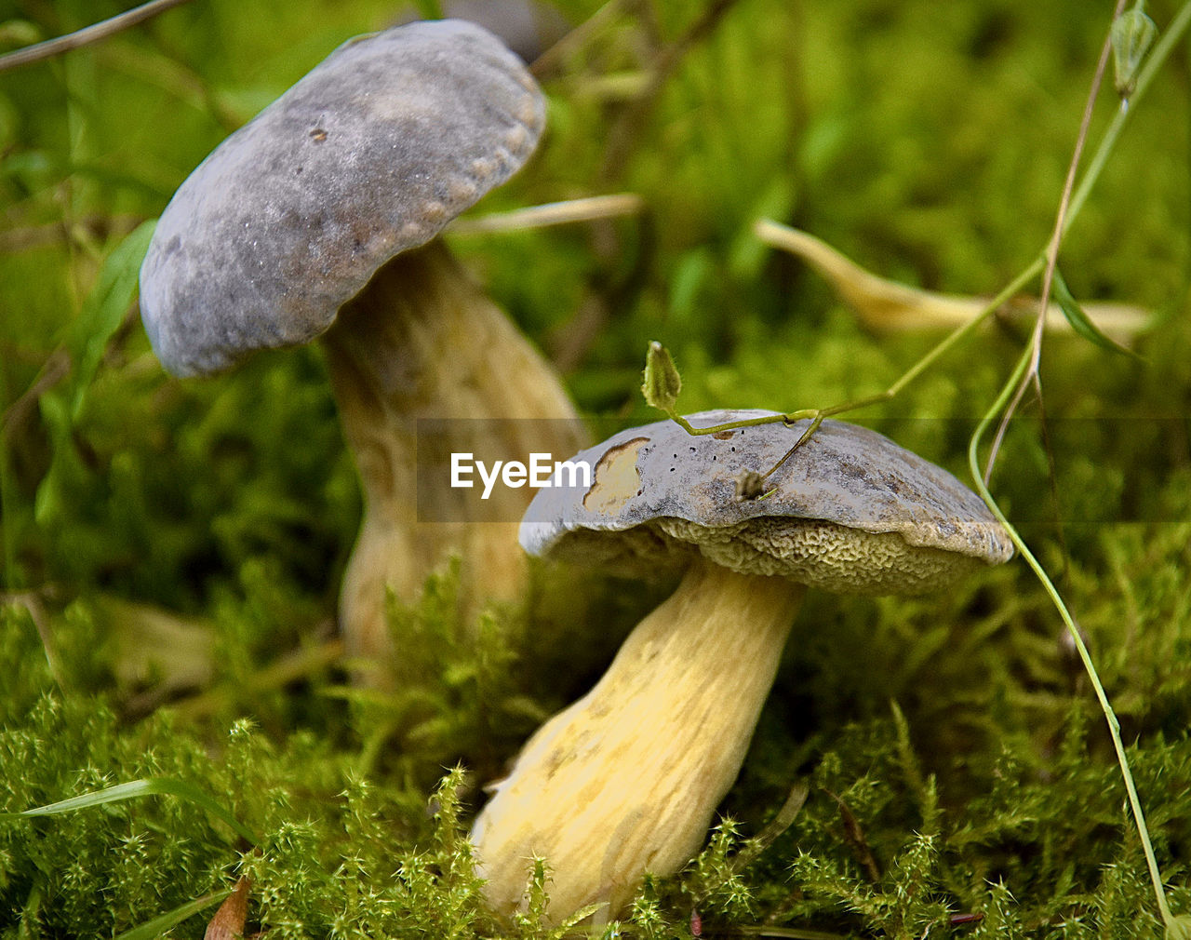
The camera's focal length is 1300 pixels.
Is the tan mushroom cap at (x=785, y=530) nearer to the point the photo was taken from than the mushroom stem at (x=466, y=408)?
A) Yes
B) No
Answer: A
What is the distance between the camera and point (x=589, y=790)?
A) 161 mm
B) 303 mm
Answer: A
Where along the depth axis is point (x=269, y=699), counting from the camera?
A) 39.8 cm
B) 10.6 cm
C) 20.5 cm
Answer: C
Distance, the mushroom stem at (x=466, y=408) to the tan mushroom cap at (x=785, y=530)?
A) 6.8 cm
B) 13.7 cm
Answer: A
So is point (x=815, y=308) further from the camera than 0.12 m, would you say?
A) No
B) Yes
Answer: B
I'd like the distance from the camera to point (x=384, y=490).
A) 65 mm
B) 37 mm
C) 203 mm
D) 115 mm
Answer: C
